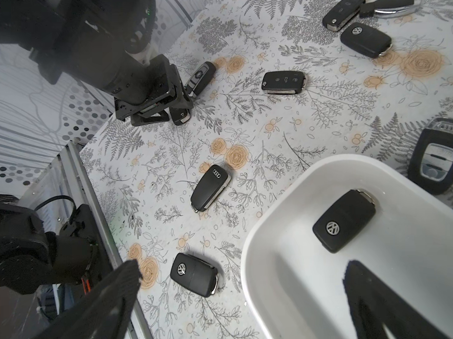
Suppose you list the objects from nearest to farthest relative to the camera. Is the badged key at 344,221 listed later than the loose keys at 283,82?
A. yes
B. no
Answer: B.
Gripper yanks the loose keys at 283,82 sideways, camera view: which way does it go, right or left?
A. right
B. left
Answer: B.
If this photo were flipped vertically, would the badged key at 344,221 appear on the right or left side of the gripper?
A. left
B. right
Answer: B.
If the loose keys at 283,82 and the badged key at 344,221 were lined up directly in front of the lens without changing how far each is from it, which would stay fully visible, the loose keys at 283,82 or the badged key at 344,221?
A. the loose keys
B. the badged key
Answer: B.
